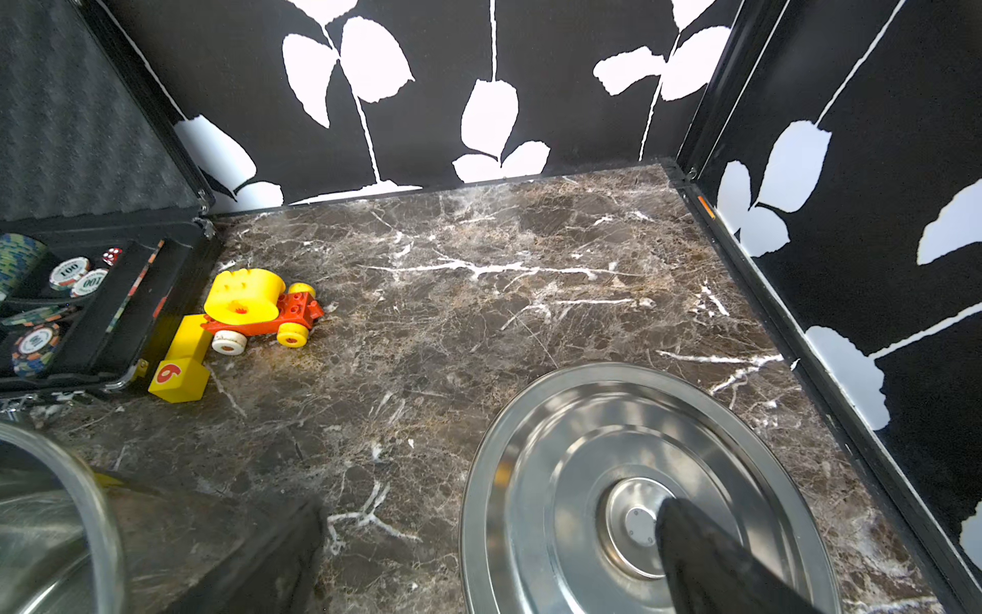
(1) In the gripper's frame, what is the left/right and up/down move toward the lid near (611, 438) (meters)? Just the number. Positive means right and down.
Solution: (0.102, 0.122)
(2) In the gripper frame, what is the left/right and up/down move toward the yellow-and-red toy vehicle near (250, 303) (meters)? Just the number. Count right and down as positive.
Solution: (-0.222, 0.046)
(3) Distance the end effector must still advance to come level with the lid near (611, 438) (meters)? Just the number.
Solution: 0.149
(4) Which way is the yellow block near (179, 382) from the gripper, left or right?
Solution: left
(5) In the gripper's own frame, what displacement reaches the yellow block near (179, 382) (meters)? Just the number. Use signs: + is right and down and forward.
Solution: (-0.281, 0.102, 0.189)
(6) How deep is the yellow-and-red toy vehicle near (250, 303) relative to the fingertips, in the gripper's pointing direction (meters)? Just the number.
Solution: 0.227
